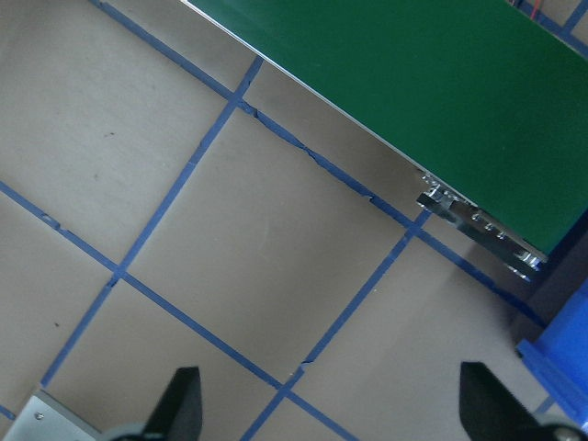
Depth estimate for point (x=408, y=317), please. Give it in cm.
about 47.7 centimetres
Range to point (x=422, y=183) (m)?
about 0.455 metres
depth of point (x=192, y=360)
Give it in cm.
about 50.7 centimetres
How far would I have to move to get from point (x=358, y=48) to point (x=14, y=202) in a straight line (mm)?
about 426 millimetres
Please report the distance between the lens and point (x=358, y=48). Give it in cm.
about 37.4 centimetres
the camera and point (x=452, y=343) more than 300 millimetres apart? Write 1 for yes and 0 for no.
1
